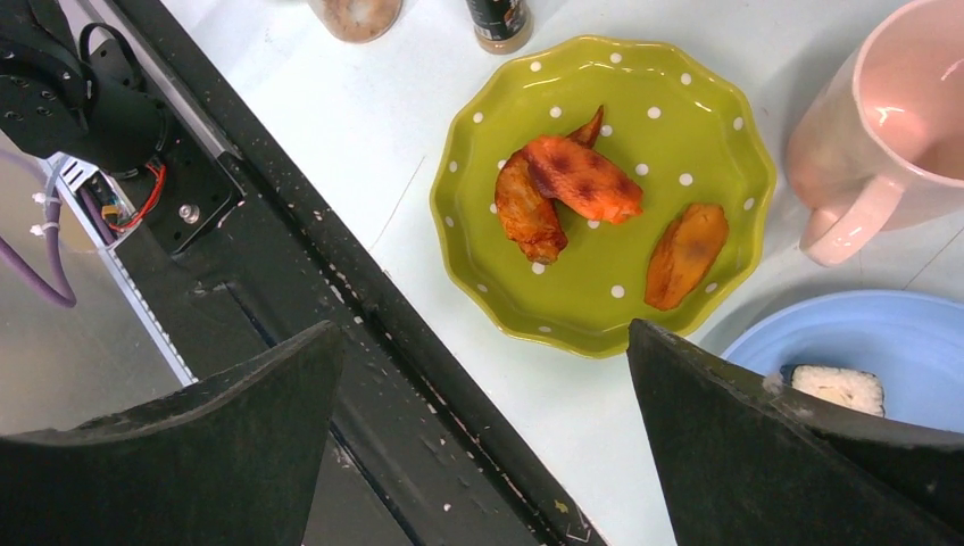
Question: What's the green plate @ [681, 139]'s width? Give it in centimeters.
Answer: 19.0 centimeters, roughly.

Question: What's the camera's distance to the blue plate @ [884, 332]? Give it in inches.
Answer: It's 10.0 inches away.

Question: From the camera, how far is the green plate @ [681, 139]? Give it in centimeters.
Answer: Somewhere near 29.2 centimeters.

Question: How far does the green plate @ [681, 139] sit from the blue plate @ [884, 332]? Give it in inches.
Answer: Close to 5.9 inches.

